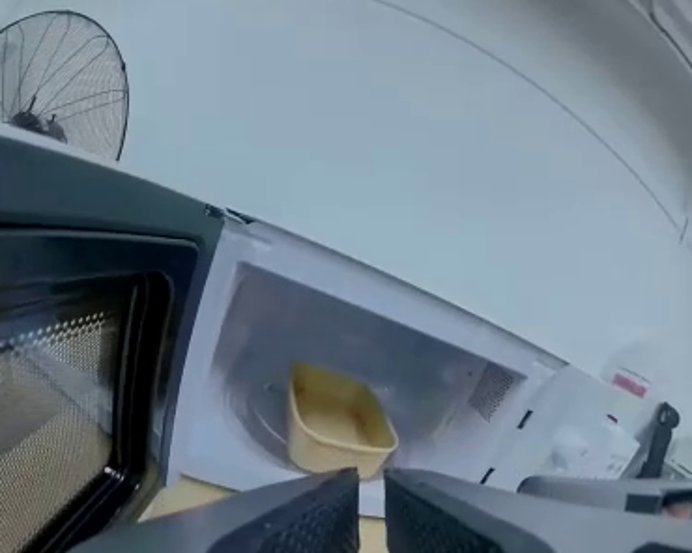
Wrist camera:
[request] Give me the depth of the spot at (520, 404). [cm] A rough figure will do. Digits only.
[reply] 24
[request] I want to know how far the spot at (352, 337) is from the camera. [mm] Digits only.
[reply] 491
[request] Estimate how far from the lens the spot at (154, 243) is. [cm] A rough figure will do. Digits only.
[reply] 12
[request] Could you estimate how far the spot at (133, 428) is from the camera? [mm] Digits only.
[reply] 149
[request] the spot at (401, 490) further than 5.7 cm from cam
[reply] yes
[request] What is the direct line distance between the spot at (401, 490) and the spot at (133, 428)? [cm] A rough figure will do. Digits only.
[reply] 18
